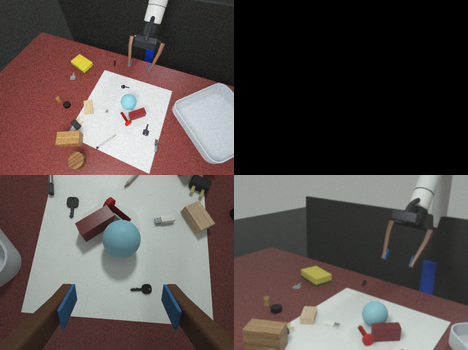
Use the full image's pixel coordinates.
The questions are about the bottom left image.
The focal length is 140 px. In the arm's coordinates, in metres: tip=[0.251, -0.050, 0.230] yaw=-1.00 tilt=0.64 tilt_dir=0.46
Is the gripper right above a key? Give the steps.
Key: at (143, 289)
Going straight down, the gripper lands at: (112, 293)
Offset right in the image: about 0.057 m
Offset up in the image: about 0.007 m
Image right, in the arm's axes = (cos(yaw), sin(yaw)) = (cos(-1.00), sin(-1.00)) = (0.540, -0.841)
Image up, in the arm's axes = (-sin(yaw), cos(yaw)) = (0.841, 0.540)
Move = offset right * image right + offset up * image up = 0.057 * (0.540, -0.841) + 0.007 * (0.841, 0.540) = (0.037, -0.044) m
Target = tip + move = (0.251, -0.050) + (0.037, -0.044) = (0.288, -0.094) m
Distance to move = sqrt(0.037^2 + (-0.044)^2) = 0.057 m
Lined up (within 0.02 m)? 0.057 >= 0.02, so no
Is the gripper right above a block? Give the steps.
Block: at (95, 223)
Going straight down, the gripper lands at: (112, 293)
Offset right in the image: about -0.033 m
Offset up in the image: about 0.121 m
Image right, in the arm's axes = (cos(yaw), sin(yaw)) = (cos(-1.00), sin(-1.00)) = (0.540, -0.841)
Image up, in the arm's axes = (-sin(yaw), cos(yaw)) = (0.841, 0.540)
Move = offset right * image right + offset up * image up = -0.033 * (0.540, -0.841) + 0.121 * (0.841, 0.540) = (0.084, 0.093) m
Target = tip + move = (0.251, -0.050) + (0.084, 0.093) = (0.335, 0.043) m
Distance to move = sqrt(0.084^2 + 0.093^2) = 0.125 m
Lined up (within 0.02 m)? 0.125 >= 0.02, so no
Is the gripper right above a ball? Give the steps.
Ball: at (121, 239)
Going straight down, the gripper lands at: (112, 293)
Offset right in the image: about 0.011 m
Offset up in the image: about 0.080 m
Image right, in the arm's axes = (cos(yaw), sin(yaw)) = (cos(-1.00), sin(-1.00)) = (0.540, -0.841)
Image up, in the arm's axes = (-sin(yaw), cos(yaw)) = (0.841, 0.540)
Move = offset right * image right + offset up * image up = 0.011 * (0.540, -0.841) + 0.080 * (0.841, 0.540) = (0.073, 0.034) m
Target = tip + move = (0.251, -0.050) + (0.073, 0.034) = (0.324, -0.016) m
Distance to move = sqrt(0.073^2 + 0.034^2) = 0.081 m
Lined up (within 0.02 m)? 0.081 >= 0.02, so no
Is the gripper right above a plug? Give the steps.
Plug: at (165, 219)
Going straight down, the gripper lands at: (112, 293)
Offset right in the image: about 0.106 m
Offset up in the image: about 0.148 m
Image right, in the arm's axes = (cos(yaw), sin(yaw)) = (cos(-1.00), sin(-1.00)) = (0.540, -0.841)
Image up, in the arm's axes = (-sin(yaw), cos(yaw)) = (0.841, 0.540)
Move = offset right * image right + offset up * image up = 0.106 * (0.540, -0.841) + 0.148 * (0.841, 0.540) = (0.182, -0.009) m
Target = tip + move = (0.251, -0.050) + (0.182, -0.009) = (0.433, -0.059) m
Distance to move = sqrt(0.182^2 + (-0.009)^2) = 0.182 m
Lined up (within 0.02 m)? 0.182 >= 0.02, so no
